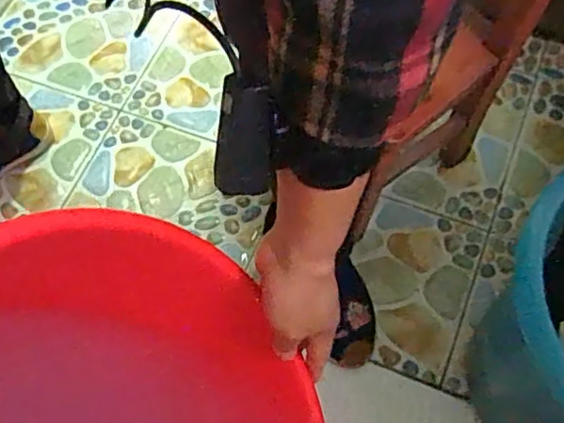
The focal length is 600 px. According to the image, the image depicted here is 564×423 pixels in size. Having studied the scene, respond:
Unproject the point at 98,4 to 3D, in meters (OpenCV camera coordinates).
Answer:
(-0.337, -0.371, 1.124)

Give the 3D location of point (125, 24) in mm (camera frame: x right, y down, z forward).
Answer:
(-282, -327, 1102)

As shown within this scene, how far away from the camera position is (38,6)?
3.664ft

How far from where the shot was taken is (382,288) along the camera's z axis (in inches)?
33.39

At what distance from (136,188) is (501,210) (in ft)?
1.80

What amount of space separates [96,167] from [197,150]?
0.532ft

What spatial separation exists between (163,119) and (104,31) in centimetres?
22.4

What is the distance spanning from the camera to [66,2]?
1133 millimetres

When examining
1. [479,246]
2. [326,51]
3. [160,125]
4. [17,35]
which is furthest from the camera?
[17,35]

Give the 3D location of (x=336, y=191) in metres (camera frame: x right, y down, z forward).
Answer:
(0.033, -0.011, 0.389)

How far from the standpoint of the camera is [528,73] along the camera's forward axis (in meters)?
1.05

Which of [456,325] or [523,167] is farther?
[523,167]

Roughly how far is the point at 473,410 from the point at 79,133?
717 mm

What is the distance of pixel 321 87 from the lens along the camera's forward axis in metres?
0.34

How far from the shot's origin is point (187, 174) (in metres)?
0.94

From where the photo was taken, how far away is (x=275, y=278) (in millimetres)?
444

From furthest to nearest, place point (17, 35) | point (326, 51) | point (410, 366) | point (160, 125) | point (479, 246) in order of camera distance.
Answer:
point (17, 35) > point (160, 125) > point (479, 246) > point (410, 366) > point (326, 51)

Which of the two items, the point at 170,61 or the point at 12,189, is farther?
the point at 170,61

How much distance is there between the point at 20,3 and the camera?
110.9cm

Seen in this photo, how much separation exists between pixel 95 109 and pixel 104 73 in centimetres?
7.5

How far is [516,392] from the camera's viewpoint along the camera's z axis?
29.79 inches

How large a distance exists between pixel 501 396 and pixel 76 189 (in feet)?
2.23

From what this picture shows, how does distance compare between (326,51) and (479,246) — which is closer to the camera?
(326,51)
